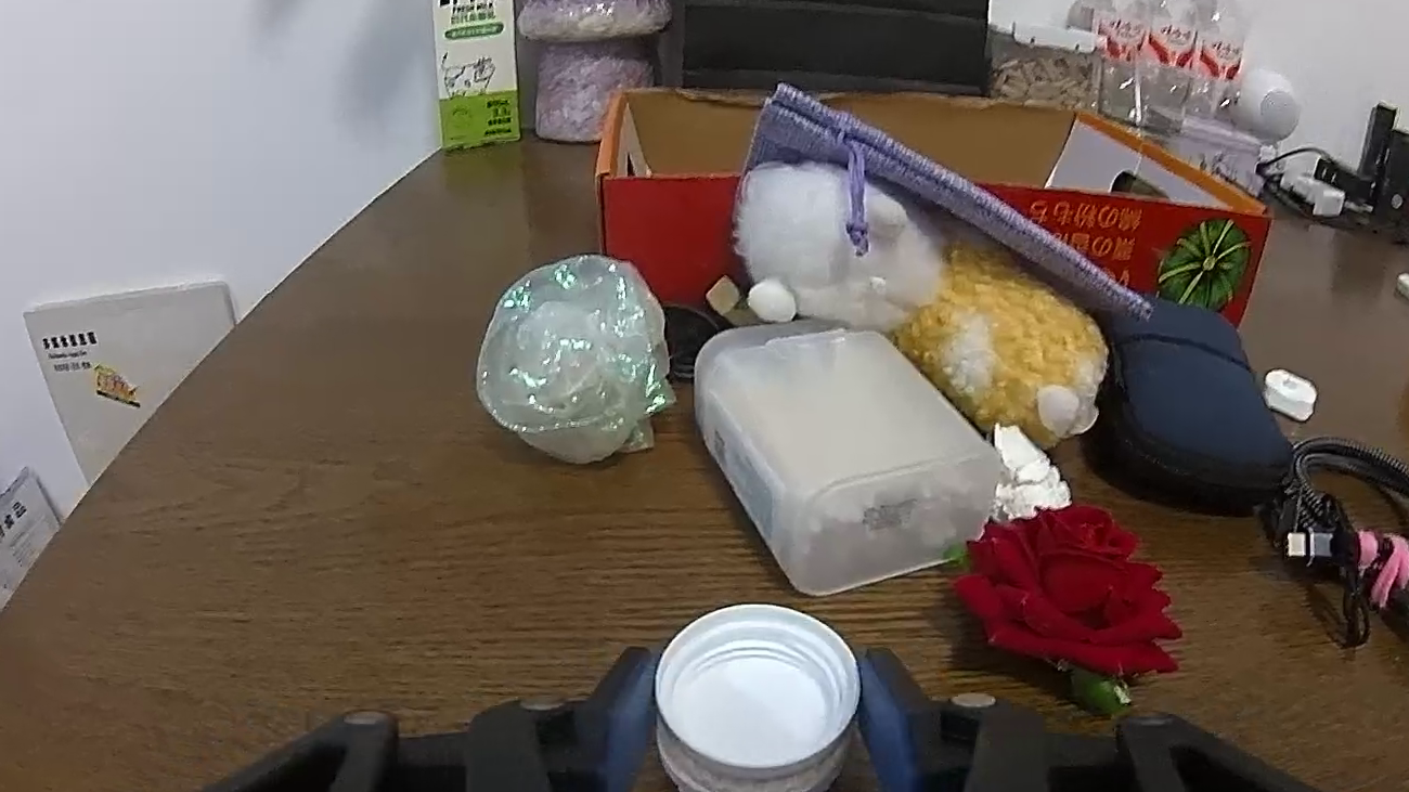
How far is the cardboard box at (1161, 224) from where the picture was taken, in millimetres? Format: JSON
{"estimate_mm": 340}
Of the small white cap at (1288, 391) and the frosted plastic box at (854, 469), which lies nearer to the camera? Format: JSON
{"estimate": "frosted plastic box"}
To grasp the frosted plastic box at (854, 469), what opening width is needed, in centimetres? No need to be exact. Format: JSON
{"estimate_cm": 7}
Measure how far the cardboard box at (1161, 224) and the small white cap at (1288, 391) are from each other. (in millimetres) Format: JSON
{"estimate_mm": 99}
